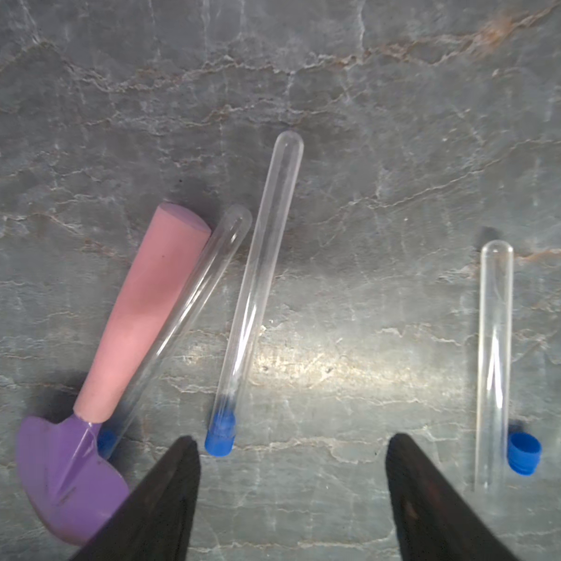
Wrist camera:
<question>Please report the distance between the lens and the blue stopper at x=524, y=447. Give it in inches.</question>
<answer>It's about 7.0in away.</answer>
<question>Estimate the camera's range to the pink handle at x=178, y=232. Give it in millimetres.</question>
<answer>It's 134mm away.</answer>
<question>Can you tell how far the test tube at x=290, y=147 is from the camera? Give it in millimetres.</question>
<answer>About 147mm.</answer>
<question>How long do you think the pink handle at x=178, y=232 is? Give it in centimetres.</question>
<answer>10.2cm end to end.</answer>
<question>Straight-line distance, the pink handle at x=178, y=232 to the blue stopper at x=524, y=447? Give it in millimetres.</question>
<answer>Approximately 214mm.</answer>
